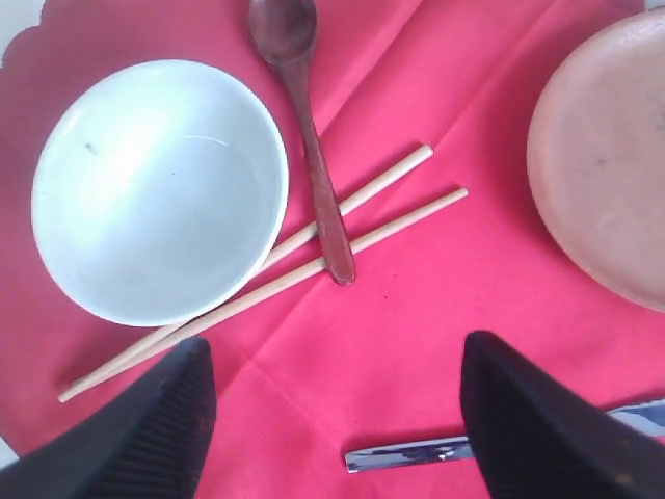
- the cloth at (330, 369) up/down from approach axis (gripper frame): Down: 0.09 m
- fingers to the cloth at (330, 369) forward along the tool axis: 0.12 m
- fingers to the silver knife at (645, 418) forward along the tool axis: 0.09 m
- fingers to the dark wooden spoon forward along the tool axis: 0.22 m
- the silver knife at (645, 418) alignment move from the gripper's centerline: Right: 0.15 m, down: 0.09 m
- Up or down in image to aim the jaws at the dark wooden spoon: Up
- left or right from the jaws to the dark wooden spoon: Left
